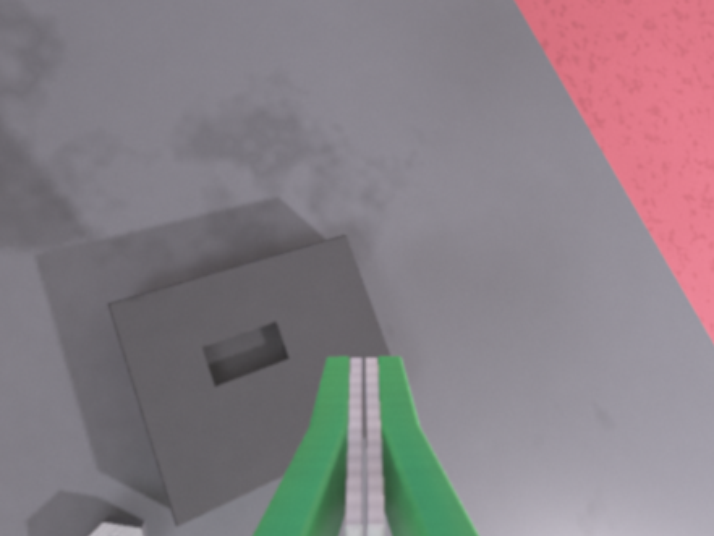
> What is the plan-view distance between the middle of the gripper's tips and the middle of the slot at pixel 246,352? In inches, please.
1.0 in
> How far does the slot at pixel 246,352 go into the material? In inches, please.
0.2 in
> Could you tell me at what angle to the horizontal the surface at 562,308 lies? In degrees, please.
0 degrees
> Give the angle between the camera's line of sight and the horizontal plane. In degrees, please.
69 degrees
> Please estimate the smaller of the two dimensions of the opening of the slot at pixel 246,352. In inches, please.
0.5 in
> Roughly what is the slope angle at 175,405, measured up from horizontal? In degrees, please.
0 degrees
